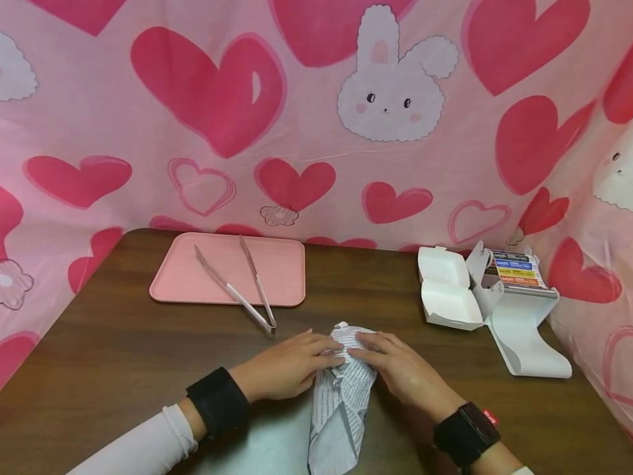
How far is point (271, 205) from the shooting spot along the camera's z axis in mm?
687

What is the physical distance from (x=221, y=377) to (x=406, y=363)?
258mm

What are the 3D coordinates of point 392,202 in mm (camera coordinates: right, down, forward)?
(166, -86, 667)

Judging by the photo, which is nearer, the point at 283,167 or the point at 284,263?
the point at 283,167

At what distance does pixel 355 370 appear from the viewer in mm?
501

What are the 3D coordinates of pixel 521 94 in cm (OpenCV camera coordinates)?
(34.0, -26.3, 50.1)

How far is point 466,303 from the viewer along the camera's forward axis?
0.698 m

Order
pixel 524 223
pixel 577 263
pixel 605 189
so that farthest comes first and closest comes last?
pixel 524 223 → pixel 577 263 → pixel 605 189

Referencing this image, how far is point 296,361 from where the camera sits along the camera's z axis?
44.7 centimetres

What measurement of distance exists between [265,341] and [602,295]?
0.649 metres

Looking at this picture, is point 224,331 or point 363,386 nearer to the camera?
point 363,386

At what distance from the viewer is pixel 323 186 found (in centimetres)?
63.6

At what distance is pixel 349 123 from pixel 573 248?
1.756 ft

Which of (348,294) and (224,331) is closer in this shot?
(224,331)

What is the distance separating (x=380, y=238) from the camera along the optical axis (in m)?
0.784

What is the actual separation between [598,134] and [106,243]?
1038mm

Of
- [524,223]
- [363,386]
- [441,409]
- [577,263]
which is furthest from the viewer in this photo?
[524,223]

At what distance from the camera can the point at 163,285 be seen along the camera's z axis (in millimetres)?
623

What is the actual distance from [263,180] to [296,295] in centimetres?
26.8

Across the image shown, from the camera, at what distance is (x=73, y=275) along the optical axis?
0.598 m

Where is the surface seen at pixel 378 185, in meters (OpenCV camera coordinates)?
(0.128, -0.120, 0.634)

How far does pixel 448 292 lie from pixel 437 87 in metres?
0.478

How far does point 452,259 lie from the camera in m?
0.811
